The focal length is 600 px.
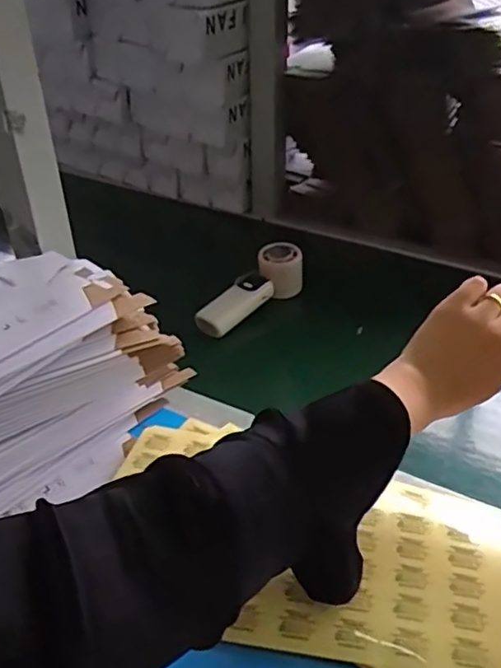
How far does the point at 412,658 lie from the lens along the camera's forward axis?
0.375 m

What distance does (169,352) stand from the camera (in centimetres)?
53.5

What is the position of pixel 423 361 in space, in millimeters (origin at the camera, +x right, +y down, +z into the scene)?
(134, 21, 457)

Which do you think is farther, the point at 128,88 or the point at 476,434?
the point at 128,88

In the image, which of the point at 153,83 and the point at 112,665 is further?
the point at 153,83

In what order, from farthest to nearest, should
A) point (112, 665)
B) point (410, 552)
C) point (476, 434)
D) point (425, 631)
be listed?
point (476, 434) > point (410, 552) > point (425, 631) > point (112, 665)

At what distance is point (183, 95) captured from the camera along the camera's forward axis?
95.3cm

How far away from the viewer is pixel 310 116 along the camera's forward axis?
3.031ft

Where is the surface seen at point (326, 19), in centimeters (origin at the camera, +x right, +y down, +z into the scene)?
(10.7, -43.8, 84.0)

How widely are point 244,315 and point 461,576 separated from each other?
409mm

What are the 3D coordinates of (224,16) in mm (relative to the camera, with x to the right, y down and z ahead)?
(-33, -418, 804)

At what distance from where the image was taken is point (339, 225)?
96.3 cm

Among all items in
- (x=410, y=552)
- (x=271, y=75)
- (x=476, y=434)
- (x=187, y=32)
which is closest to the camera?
(x=410, y=552)

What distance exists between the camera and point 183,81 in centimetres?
91.2

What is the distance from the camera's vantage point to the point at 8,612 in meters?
0.217

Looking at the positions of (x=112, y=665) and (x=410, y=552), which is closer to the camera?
(x=112, y=665)

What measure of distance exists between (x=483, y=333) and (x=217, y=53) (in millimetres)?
592

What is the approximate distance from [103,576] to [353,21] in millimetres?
823

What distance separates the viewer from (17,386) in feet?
1.532

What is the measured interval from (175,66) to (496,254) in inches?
20.81

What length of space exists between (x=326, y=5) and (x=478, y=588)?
76.0 centimetres

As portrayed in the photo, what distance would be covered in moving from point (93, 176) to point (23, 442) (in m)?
0.785

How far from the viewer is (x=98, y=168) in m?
1.166
